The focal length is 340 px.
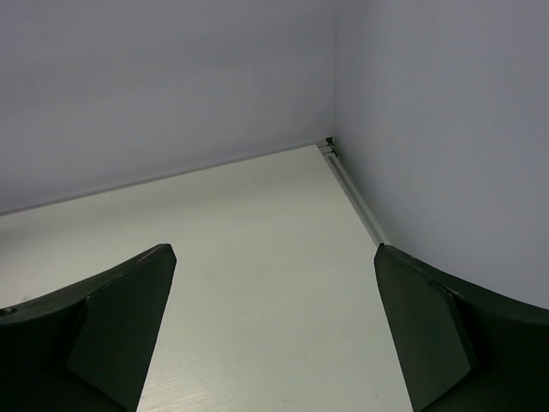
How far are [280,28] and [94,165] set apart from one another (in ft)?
1.610

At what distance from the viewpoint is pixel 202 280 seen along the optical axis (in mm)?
570

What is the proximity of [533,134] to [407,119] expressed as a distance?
7.93 inches

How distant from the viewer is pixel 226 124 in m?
0.750

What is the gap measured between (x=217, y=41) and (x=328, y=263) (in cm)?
45.3

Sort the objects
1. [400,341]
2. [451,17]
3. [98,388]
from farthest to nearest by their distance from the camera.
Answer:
[451,17]
[400,341]
[98,388]

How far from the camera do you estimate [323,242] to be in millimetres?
600

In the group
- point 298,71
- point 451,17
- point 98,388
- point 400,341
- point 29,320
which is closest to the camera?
point 29,320

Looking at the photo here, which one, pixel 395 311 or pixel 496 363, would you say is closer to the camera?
pixel 496 363

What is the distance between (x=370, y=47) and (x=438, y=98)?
7.42 inches

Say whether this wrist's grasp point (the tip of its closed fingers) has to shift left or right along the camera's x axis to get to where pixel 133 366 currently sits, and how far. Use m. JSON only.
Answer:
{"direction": "left", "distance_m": 0.045}

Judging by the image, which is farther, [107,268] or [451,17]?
[107,268]

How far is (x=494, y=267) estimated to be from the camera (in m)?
0.373

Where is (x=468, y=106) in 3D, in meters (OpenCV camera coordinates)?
(0.210, -0.105, 0.357)

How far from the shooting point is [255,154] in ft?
2.675

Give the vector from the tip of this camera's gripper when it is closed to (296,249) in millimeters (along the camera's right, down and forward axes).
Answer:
(44, 58, 447)

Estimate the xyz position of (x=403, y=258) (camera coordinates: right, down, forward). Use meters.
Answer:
(0.046, 0.019, 0.118)

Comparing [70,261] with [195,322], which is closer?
[195,322]

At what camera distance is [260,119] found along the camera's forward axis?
0.759 m

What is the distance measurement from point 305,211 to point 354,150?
171 millimetres

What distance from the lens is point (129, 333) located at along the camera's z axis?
0.107 metres

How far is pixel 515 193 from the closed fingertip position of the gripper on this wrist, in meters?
0.294

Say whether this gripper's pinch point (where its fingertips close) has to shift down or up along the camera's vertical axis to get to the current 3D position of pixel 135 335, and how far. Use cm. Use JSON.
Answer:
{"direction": "down", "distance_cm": 2.2}

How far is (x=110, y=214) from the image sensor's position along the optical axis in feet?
2.351

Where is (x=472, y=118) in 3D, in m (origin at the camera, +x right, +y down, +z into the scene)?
(0.213, -0.091, 0.355)

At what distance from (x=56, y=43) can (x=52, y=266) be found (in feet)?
1.308

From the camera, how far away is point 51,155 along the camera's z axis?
0.709m
